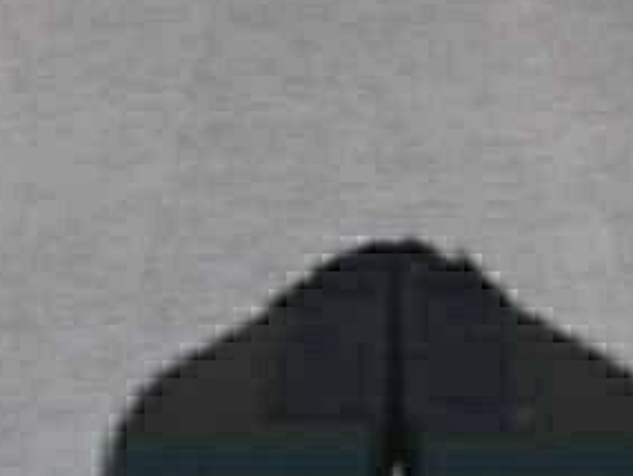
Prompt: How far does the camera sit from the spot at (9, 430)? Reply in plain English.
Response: Maybe 205cm.

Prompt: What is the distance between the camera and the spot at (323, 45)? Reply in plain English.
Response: About 327cm.

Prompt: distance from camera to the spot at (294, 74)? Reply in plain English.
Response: The camera is 312cm from the spot at (294, 74).

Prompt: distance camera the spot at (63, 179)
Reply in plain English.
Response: The camera is 273cm from the spot at (63, 179).

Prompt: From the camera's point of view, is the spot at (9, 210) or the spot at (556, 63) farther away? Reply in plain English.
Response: The spot at (556, 63) is further away.

